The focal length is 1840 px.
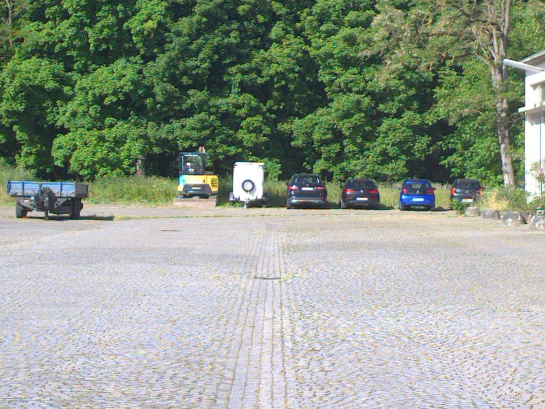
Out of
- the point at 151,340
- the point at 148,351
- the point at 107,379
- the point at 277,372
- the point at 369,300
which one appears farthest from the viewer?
the point at 369,300

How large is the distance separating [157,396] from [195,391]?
539 millimetres

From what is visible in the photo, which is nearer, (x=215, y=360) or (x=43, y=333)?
(x=215, y=360)

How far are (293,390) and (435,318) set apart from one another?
6270 millimetres

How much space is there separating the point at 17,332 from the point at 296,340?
8.75 ft

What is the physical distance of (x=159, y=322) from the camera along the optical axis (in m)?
19.2

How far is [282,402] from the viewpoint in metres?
12.8

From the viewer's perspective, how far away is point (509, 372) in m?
14.1

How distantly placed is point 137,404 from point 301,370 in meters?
2.99

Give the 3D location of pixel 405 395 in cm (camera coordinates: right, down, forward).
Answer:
(93, 132, 1279)

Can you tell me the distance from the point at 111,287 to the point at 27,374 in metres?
11.2

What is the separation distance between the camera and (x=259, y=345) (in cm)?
1695

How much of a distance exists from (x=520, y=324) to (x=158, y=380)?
5.77 metres

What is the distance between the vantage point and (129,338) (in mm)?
17189

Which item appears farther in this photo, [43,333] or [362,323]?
[362,323]

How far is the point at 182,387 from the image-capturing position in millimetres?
13415

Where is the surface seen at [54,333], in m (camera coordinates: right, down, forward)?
(-2.08, 1.22, 17.59)

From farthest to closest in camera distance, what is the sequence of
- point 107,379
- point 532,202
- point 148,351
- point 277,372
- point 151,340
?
point 532,202, point 151,340, point 148,351, point 277,372, point 107,379

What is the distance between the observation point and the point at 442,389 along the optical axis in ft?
42.8

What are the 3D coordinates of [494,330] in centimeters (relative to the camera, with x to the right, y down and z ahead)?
(213, 120, 1764)

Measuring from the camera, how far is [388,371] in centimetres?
1438

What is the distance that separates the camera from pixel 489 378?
45.0ft

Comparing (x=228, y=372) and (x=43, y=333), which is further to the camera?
(x=43, y=333)
